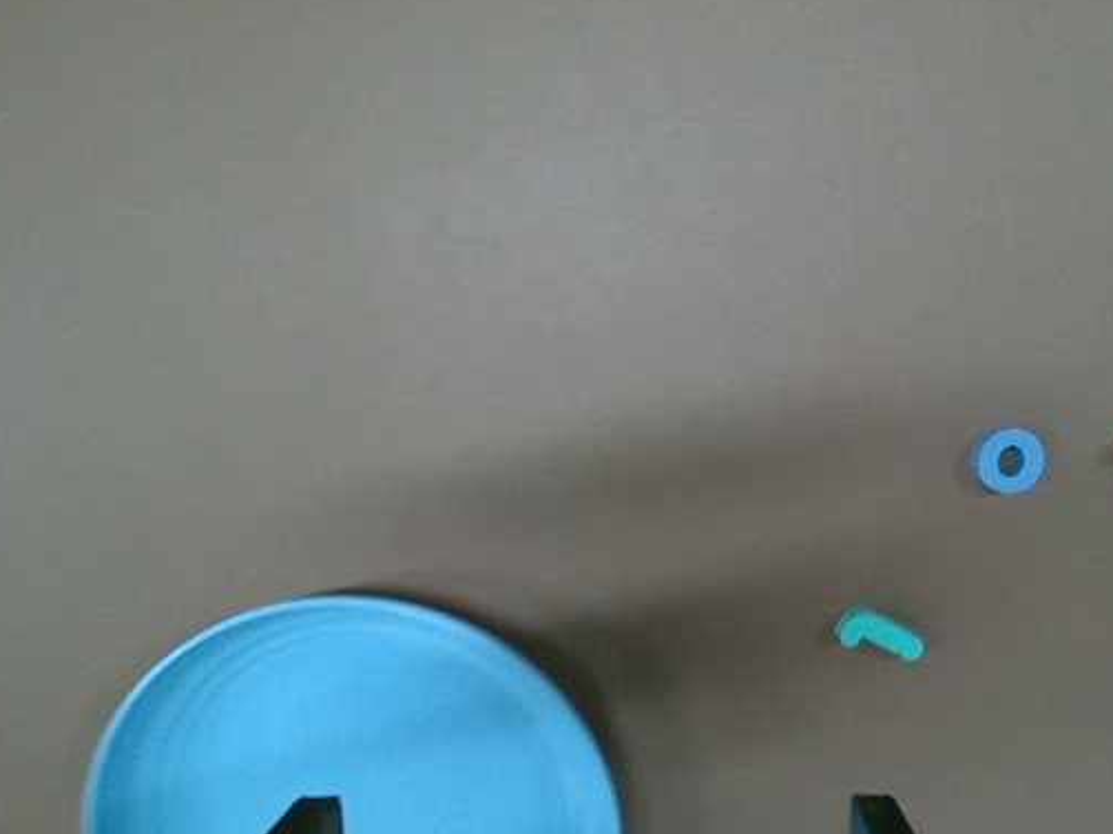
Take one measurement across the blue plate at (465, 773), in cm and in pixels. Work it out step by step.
Real size ≈ 19.3 cm
Edges: (85, 804), (616, 804)
Apparent size = 616 − 85 = 531 px
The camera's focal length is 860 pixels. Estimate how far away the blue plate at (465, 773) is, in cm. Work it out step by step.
Depth = focal length × real size / apparent size = 860 × 19.3 / 531 = 31.3 cm
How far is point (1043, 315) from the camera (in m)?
0.314
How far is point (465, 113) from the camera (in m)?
0.296
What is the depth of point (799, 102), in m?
0.298
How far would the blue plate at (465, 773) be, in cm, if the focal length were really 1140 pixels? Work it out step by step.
Depth = focal length × real size / apparent size = 1140 × 19.3 / 531 = 41.4 cm
